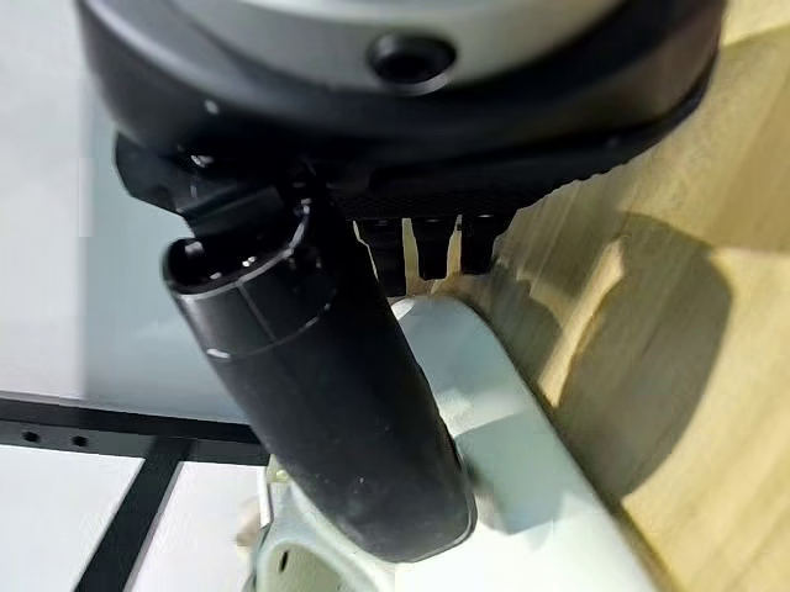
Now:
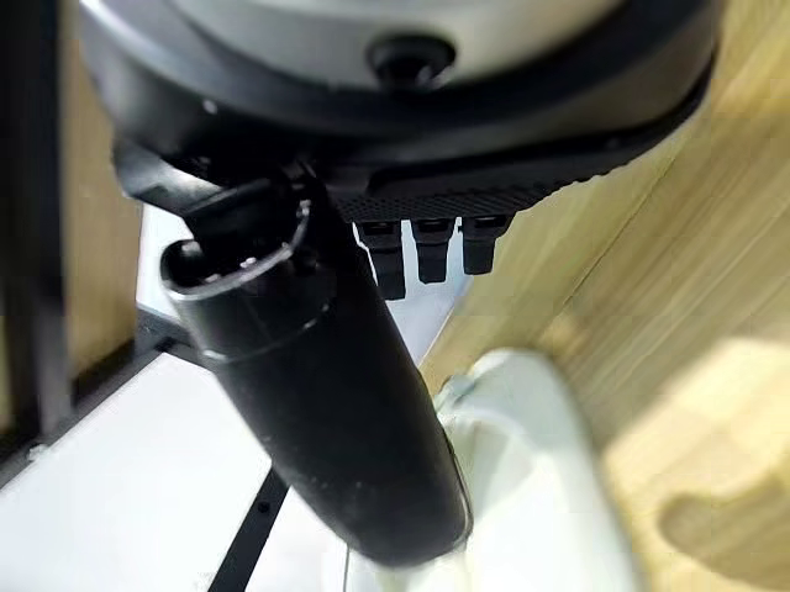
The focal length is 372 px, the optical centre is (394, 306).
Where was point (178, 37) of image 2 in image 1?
on the gripper
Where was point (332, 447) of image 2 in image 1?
on the gripper
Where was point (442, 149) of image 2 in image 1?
on the gripper
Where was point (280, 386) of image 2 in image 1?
on the gripper
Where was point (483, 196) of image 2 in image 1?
on the gripper
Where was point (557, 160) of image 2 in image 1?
on the gripper
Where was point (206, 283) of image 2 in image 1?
on the gripper
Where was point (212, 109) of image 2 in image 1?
on the gripper
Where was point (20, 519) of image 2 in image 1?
out of view
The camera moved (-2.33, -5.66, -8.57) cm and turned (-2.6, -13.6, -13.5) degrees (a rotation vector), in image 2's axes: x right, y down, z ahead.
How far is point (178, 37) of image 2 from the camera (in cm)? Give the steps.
Same point in image 1: it moves with the camera, so can't triangulate
Depth by eye ≈ 3.6 cm
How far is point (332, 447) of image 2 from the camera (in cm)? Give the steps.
Same point in image 1: it moves with the camera, so can't triangulate
Depth by eye ≈ 6.9 cm
